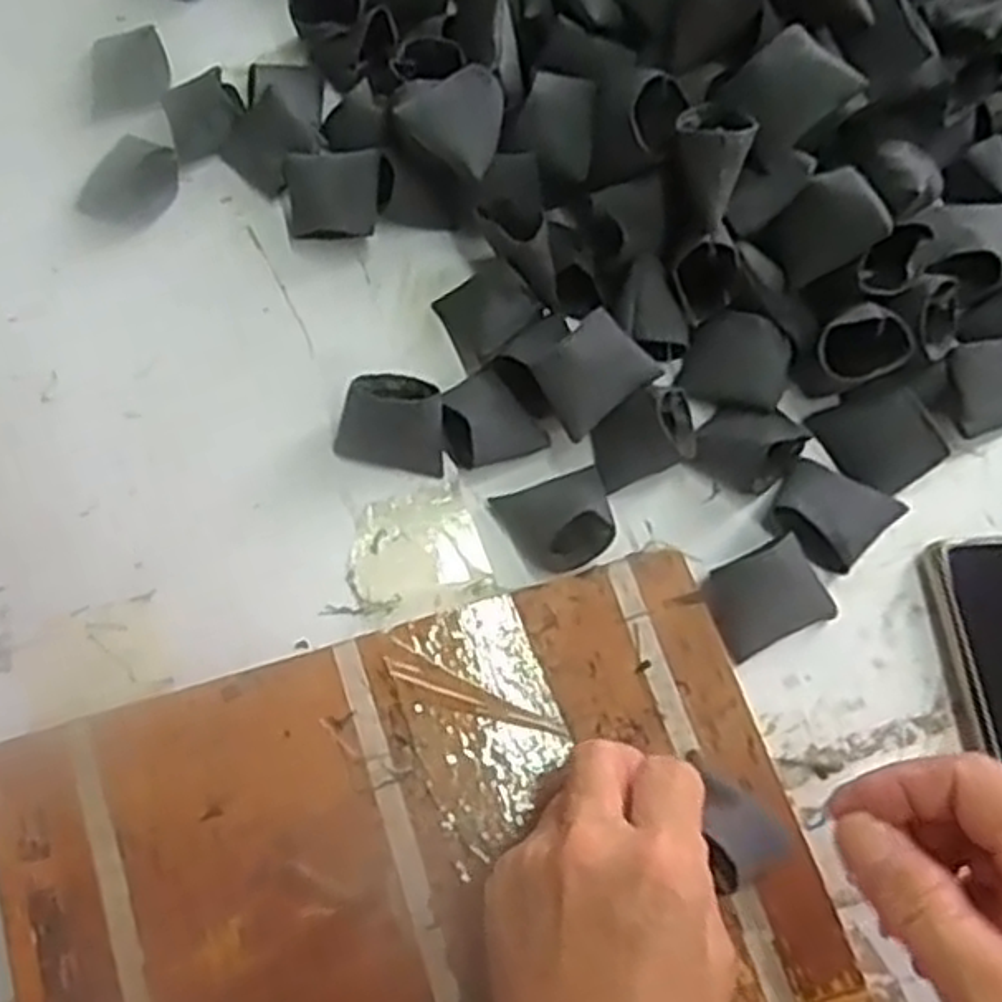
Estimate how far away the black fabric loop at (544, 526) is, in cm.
39.4
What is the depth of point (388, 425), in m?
0.396
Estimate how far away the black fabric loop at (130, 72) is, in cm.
47.9
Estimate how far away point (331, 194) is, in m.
0.432
